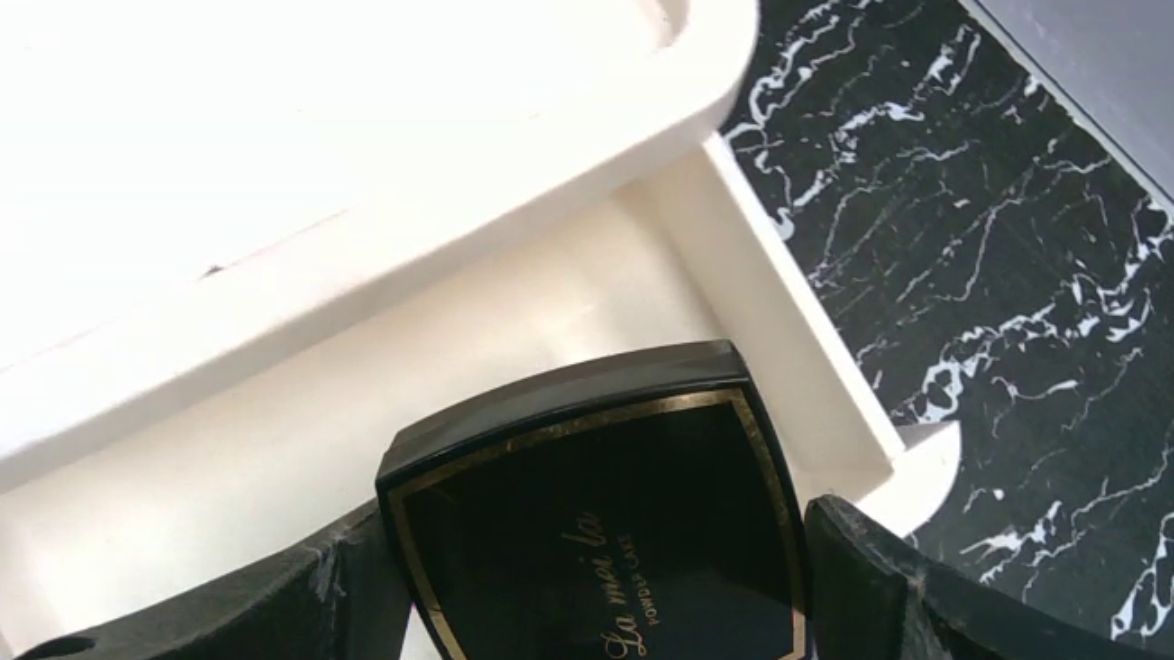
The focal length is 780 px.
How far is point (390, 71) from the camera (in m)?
0.170
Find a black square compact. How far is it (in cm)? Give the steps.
Pixel: (590, 507)
Opposite edges: (417, 603), (790, 484)
Apparent size = √((790 - 417)² + (603 - 484)²) = 392 px
Real size ≈ 6.6 cm
Depth = focal length · real size / apparent size = 780 · 6.6 / 392 = 13.1 cm
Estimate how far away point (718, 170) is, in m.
0.186
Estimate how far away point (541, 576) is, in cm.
13.2
